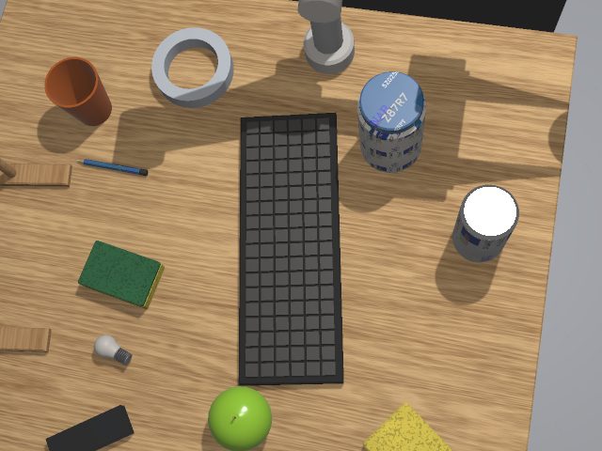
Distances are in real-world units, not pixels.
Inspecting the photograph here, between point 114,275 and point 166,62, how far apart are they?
1.012 feet

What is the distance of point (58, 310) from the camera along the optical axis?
1.071 m

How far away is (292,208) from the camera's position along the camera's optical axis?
105.9cm

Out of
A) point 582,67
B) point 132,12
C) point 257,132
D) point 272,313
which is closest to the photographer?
point 272,313

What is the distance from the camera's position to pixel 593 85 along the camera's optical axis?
191.4cm

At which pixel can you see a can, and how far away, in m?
(484,223), 0.921 m

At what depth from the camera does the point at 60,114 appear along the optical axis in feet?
3.766

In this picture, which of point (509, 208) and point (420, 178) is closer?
point (509, 208)

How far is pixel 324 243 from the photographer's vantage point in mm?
1042

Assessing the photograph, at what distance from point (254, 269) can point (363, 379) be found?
195mm

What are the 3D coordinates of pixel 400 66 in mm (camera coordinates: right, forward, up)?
(136, 1116, 218)

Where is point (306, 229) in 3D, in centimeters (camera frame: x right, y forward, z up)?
(0.7, 104.9, -0.5)

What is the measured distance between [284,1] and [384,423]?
60.0 cm

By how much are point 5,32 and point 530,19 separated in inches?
34.34

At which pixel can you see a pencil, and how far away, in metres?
(114, 166), 1.109 metres

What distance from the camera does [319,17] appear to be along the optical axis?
3.231 ft

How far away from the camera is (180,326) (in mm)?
1049

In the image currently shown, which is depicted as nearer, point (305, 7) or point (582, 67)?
point (305, 7)

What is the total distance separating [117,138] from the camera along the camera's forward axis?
1.129 meters
